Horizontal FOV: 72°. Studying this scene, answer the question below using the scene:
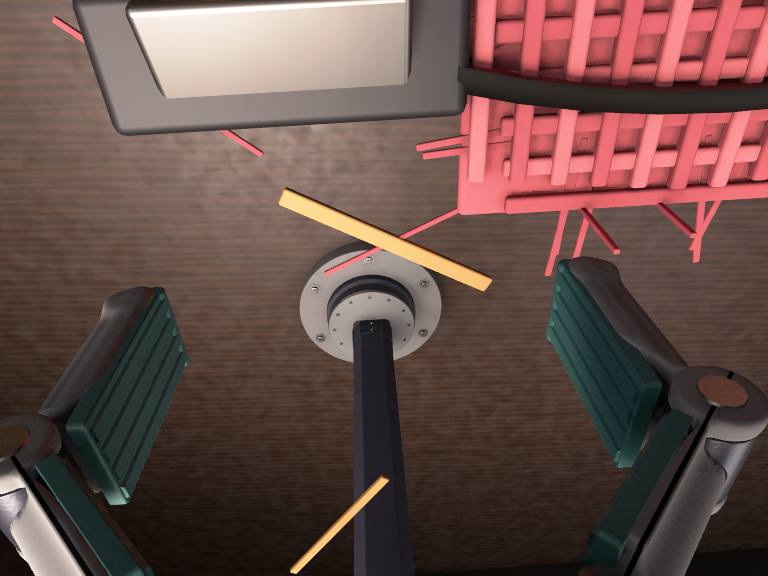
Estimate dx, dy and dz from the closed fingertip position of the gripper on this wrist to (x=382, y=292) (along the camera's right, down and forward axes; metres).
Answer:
(0.001, 0.005, 1.086)

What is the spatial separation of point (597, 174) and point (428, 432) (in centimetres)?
141.3

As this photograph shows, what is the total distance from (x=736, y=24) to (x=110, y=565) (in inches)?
15.84

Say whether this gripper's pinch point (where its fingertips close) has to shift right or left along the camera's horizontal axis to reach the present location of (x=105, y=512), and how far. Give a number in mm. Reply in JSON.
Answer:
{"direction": "left", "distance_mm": 38}

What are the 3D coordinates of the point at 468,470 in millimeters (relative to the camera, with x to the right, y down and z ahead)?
(289, 623, 1791)

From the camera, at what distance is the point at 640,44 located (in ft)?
1.077

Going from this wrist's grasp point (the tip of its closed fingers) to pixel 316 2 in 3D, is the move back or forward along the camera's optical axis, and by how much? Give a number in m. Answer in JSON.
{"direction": "forward", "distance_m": 0.134}

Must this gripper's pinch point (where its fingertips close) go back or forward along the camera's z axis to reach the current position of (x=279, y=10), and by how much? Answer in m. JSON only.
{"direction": "forward", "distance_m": 0.136}

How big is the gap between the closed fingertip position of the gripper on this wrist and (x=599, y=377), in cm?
5.8

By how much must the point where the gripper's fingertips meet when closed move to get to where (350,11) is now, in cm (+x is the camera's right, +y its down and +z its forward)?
(-1.3, -15.0, 13.8)

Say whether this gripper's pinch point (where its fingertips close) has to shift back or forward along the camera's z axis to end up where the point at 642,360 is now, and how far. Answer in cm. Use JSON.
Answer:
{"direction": "back", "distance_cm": 3.7}

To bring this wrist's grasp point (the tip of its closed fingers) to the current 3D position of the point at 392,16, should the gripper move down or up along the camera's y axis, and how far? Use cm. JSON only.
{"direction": "up", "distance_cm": 15.0}

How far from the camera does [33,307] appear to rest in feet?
4.348

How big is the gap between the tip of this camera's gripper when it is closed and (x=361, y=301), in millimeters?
1096

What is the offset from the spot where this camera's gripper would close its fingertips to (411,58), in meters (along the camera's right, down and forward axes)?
(0.021, -0.138, 0.167)

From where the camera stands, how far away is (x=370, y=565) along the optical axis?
30.52 inches

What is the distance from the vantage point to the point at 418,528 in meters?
1.975

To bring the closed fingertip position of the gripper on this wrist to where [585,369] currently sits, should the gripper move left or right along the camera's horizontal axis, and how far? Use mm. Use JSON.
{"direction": "right", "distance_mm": 50}

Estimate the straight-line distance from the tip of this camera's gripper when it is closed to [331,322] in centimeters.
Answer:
113.4

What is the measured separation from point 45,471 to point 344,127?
3.571 feet
